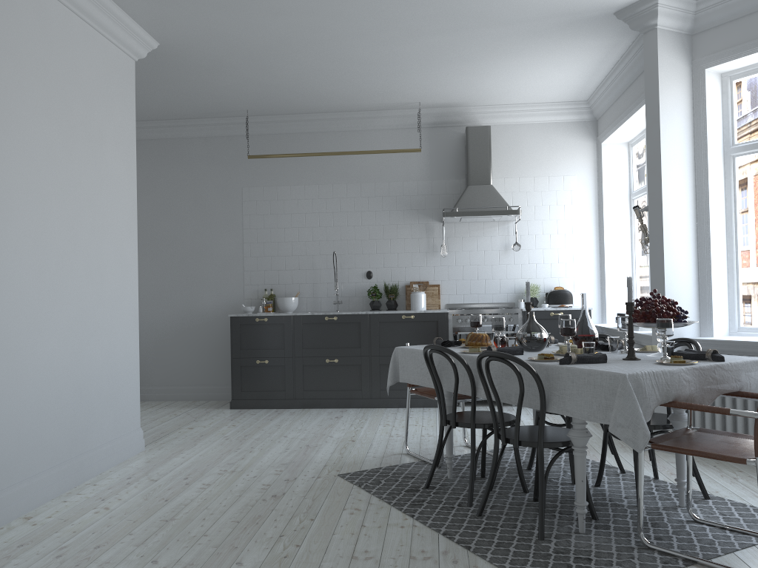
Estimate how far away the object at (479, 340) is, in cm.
440.3
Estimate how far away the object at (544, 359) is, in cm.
347.0
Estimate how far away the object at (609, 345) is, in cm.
402.6
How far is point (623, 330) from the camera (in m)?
3.72
